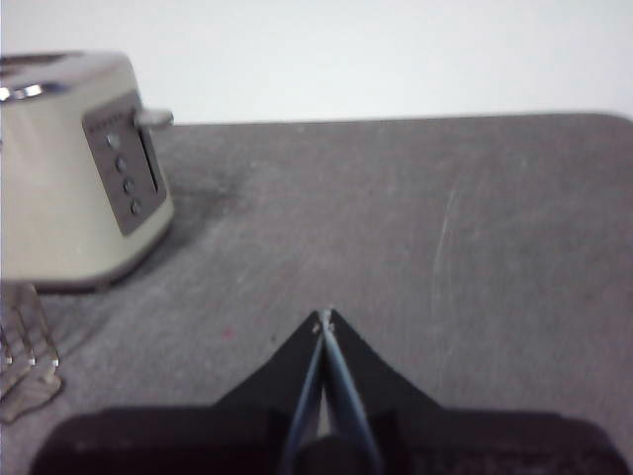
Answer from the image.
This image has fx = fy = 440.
Q1. Please give the horizontal and the vertical move that line up the jaws with the toaster. Answer in meters.
A1. left 0.187 m / up 0.001 m

Q2. For this image, determine the depth of the toaster. Answer in meters.
A2. 0.334 m

